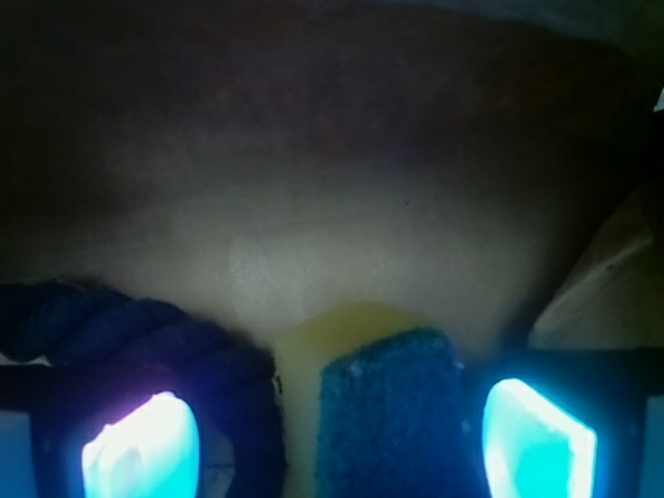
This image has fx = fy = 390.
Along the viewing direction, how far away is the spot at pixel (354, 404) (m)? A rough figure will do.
0.06 m.
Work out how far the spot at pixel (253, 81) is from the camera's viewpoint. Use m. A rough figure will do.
0.08 m.
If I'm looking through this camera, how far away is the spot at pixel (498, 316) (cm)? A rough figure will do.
10 cm.
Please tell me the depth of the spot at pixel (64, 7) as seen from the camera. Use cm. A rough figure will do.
5 cm.
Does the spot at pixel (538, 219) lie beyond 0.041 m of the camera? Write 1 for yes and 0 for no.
1
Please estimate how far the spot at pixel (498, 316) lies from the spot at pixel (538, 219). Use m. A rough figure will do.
0.03 m.
